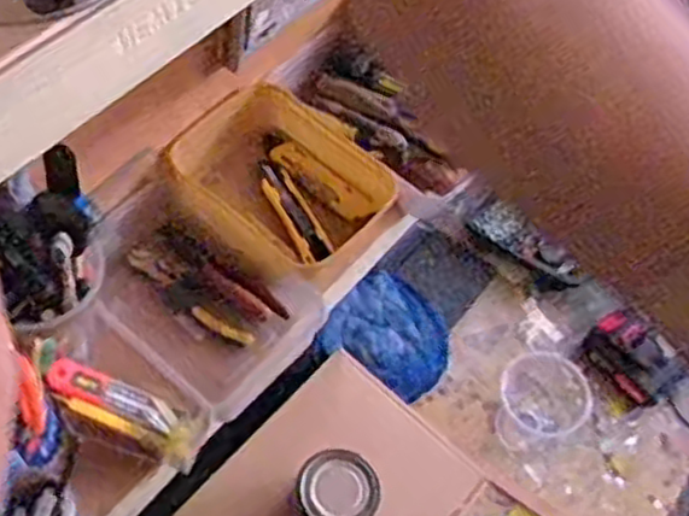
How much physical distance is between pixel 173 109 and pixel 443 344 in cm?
39.4

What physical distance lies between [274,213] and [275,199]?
1.5 centimetres

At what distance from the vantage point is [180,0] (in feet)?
1.313

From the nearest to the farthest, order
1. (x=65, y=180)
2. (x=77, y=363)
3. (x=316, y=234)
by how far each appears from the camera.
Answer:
(x=65, y=180) < (x=77, y=363) < (x=316, y=234)

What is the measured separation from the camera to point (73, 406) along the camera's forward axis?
0.722 metres

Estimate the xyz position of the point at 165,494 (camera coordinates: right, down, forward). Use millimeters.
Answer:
(-169, 224, 818)

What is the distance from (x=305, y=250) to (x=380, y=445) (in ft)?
0.725

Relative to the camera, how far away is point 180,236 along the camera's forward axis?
863mm

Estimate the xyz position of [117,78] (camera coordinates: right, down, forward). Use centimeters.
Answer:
(-10.4, -8.2, 39.7)

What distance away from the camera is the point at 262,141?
909 mm

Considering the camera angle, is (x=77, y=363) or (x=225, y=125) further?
(x=225, y=125)

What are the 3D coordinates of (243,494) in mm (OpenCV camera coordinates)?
(-106, 248, 905)

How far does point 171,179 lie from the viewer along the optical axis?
85.5 cm

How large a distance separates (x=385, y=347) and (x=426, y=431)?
0.111 m

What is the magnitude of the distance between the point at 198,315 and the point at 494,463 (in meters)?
0.357

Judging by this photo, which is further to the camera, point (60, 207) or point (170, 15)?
point (60, 207)

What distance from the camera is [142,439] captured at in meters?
0.735

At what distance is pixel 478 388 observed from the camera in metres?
0.973

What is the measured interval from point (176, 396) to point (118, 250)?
16.6 centimetres

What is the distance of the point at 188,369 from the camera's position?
0.813m

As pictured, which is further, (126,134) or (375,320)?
(375,320)

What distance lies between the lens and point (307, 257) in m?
0.880

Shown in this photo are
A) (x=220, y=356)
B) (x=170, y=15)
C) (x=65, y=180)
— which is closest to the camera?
(x=170, y=15)
